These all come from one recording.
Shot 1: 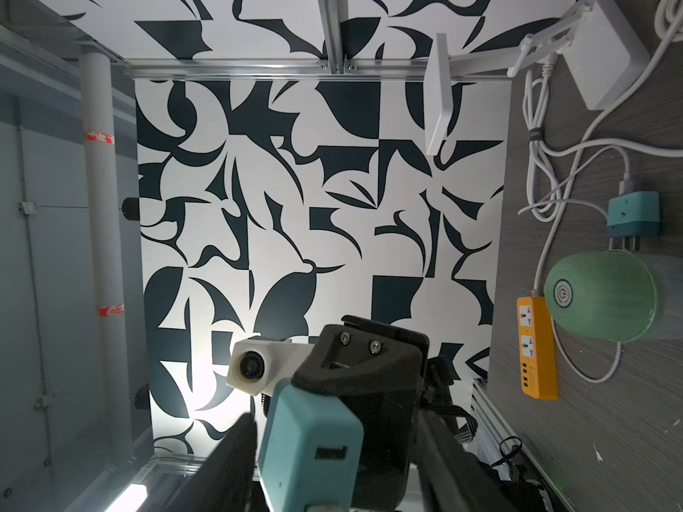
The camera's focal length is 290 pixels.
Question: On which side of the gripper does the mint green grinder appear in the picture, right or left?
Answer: right

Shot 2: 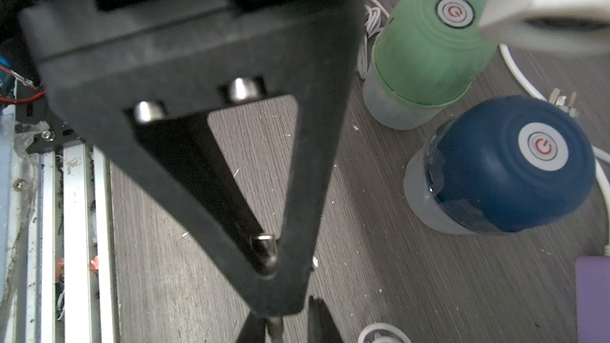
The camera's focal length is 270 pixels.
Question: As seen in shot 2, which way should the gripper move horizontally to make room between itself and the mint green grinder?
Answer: left

